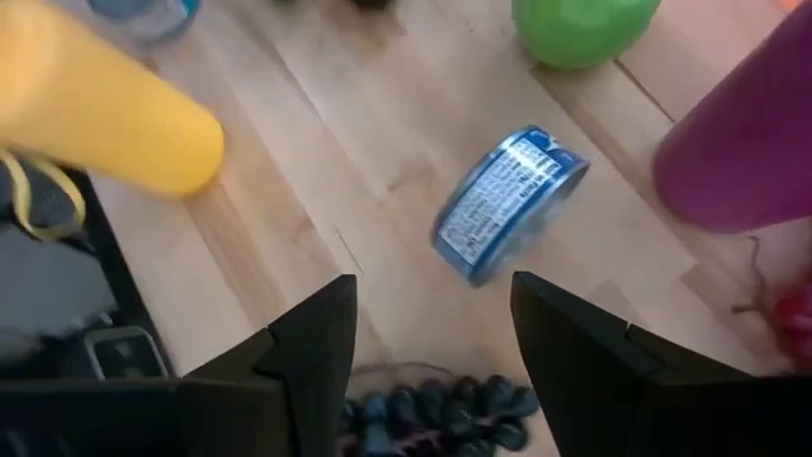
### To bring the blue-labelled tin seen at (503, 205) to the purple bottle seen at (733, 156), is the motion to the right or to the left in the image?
Right

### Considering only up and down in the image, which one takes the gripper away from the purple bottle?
Down

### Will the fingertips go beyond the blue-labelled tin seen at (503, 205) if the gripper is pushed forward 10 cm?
Yes

